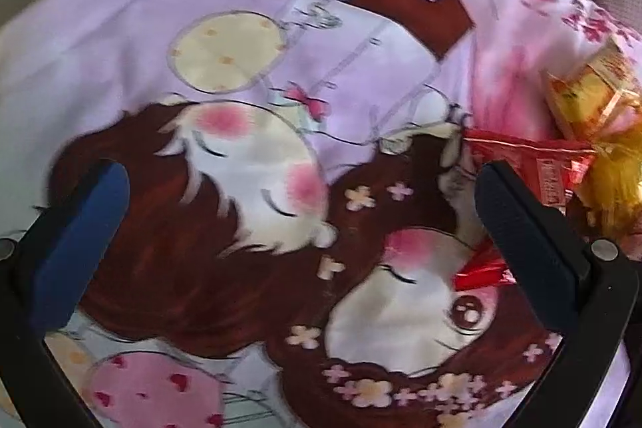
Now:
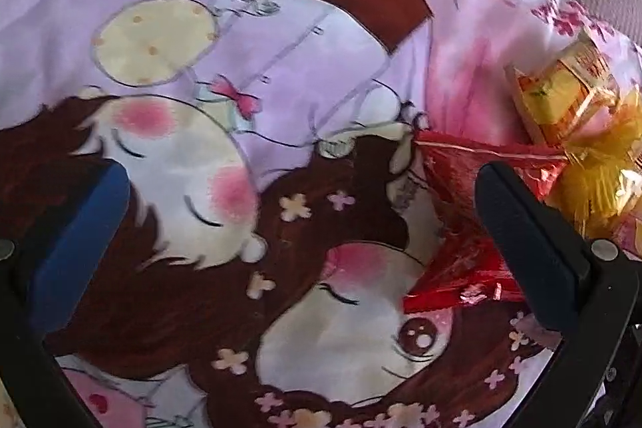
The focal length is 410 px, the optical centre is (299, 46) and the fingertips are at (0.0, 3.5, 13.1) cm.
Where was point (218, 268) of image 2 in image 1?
[293, 253]
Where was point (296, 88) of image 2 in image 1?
[358, 93]
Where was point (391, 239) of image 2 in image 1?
[443, 225]
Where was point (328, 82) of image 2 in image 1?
[386, 87]
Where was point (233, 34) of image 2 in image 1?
[300, 45]
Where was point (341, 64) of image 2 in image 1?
[397, 71]
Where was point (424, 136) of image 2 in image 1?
[471, 133]
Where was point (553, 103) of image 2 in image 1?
[583, 103]
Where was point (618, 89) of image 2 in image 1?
out of view
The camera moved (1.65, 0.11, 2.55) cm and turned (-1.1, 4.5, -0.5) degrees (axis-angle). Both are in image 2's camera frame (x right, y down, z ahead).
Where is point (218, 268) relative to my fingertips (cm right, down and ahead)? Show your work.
Same point in image 1: (293, 253)
Lens distortion: too large to triangulate
Depth by eye ≈ 15.2 cm
Right of the camera ≈ -3.4 cm
Down from the camera ≈ 9.4 cm
Offset = (right, down, depth) - fingertips = (-3.4, 9.4, 15.2) - (0.0, 3.5, 13.1) = (-3.4, 5.9, 2.1) cm
If I closed now, would that point be between the fingertips? no
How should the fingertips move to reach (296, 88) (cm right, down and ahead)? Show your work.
Same point in image 1: (358, 93)
Lens distortion: small
Corrected for the turn = (358, 93) rotated by (1.1, -4.5, 0.5) degrees = (325, 85)
Parallax in x = 325 - 296 = 29 px
Pixels from centre = 325 - 299 = 26 px
Depth = (focal length * move right - pixels from centre * move ahead) / parallax = (410 * 1.65 - 26 * 2.55) / 29 = (676.5 - 66.3) / 29 = 610.2 / 29 = 21.0 cm
Right of the camera = (x - centre x) * depth / focal length = (296 - 299) * 21.0 / 410 = -0.2 cm
Down from the camera = (y - centre y) * depth / focal length = (88 - 46) * 21.0 / 410 = 2.2 cm
Offset = (right, down, depth) - fingertips = (-0.2, 2.2, 21.0) - (0.0, 3.5, 13.1) = (-0.2, -1.3, 7.9) cm
If I closed now, would that point be between the fingertips? no
